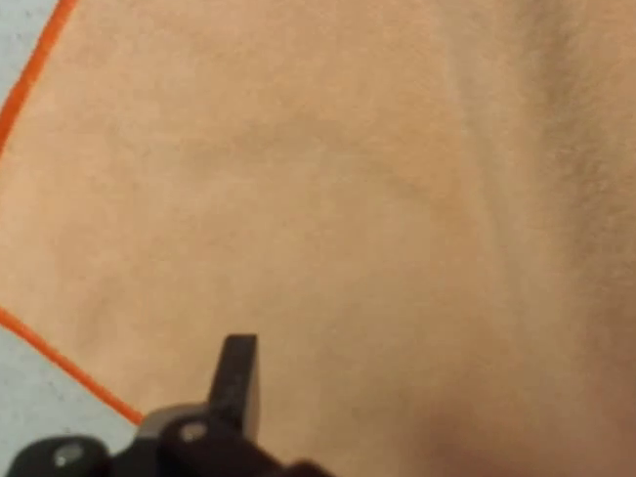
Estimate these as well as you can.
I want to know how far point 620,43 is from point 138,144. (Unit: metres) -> 0.155
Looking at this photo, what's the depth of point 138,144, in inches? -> 9.8
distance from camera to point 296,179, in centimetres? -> 23.7
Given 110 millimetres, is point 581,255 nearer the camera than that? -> No
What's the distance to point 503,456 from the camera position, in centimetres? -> 23.5
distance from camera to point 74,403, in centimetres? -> 26.9
